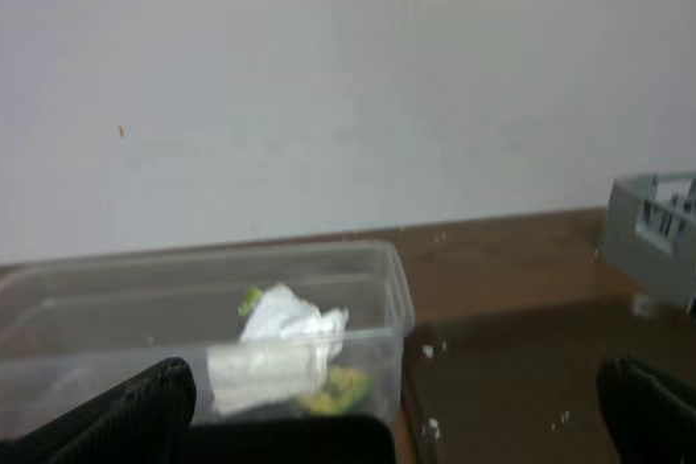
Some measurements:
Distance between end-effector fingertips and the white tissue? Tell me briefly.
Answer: The fingertips are 21.1 centimeters from the white tissue.
